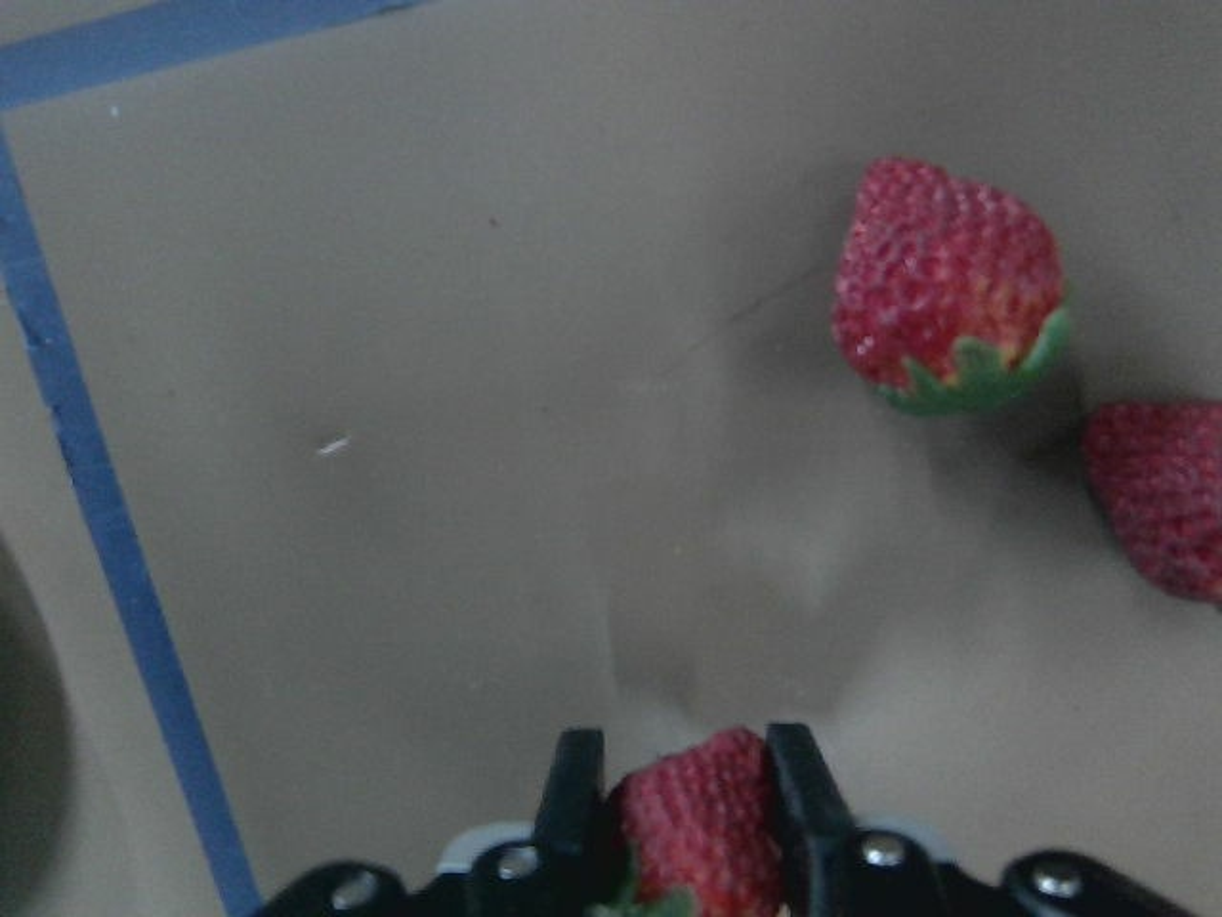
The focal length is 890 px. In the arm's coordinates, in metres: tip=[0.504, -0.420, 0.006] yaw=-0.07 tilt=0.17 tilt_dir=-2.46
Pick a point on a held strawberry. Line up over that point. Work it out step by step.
Held strawberry: at (705, 856)
Going straight down, the gripper lands at: (681, 780)
Gap right in the image ≈ 0.005 m
Gap up in the image ≈ 0.006 m, ignoring height (the point only appears below the landing spot because of the viewpoint)
Image right, in the arm's axes = (cos(yaw), sin(yaw)) = (cos(-0.07), sin(-0.07)) = (0.998, -0.070)
Image up, in the arm's axes = (-sin(yaw), cos(yaw)) = (0.070, 0.998)
Move = gap right × image right + gap up × image up = 0.005 × (0.998, -0.070) + 0.006 × (0.070, 0.998) = (0.005, 0.006) m
Goal = tip + move = (0.504, -0.420) + (0.005, 0.006) = (0.509, -0.414) m
Distance to move = √(0.005² + 0.006²) = 0.008 m
Lined up before the move (within 0.02 m)? 0.008 < 0.02, so yes
